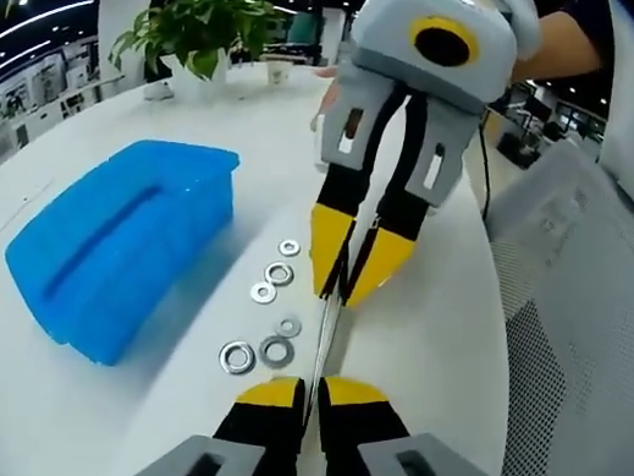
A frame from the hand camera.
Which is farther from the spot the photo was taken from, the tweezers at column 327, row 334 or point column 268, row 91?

point column 268, row 91

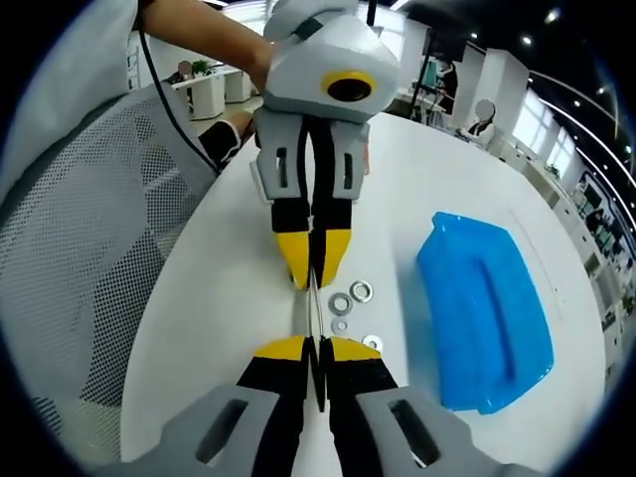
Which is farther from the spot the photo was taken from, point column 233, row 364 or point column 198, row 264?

point column 198, row 264

